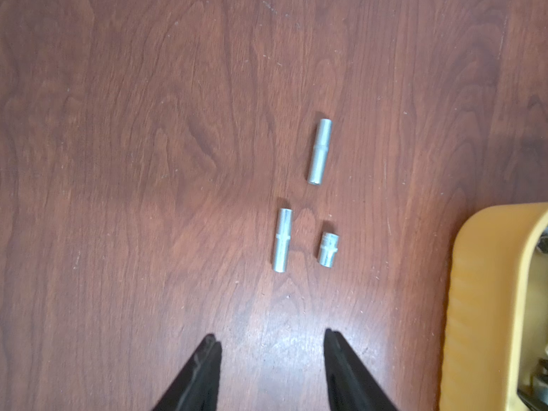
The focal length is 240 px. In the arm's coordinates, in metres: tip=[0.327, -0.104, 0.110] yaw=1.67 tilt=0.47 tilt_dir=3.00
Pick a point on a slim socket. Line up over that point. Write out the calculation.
Slim socket: at (321, 146)
Going straight down, the gripper lands at: (262, 265)
Gap right in the image ≈ 0.046 m
Gap up in the image ≈ 0.090 m
Image right, in the arm's axes = (cos(yaw), sin(yaw)) = (cos(1.67), sin(1.67)) = (-0.099, 0.995)
Image up, in the arm's axes = (-sin(yaw), cos(yaw)) = (-0.995, -0.099)
Move = gap right × image right + gap up × image up = 0.046 × (-0.099, 0.995) + 0.090 × (-0.995, -0.099) = (-0.094, 0.037) m
Goal = tip + move = (0.327, -0.104) + (-0.094, 0.037) = (0.233, -0.067) m
Distance to move = √((-0.094)² + 0.037²) = 0.101 m
Already lined up (within 0.02 m)? 0.101 ≥ 0.02, so no
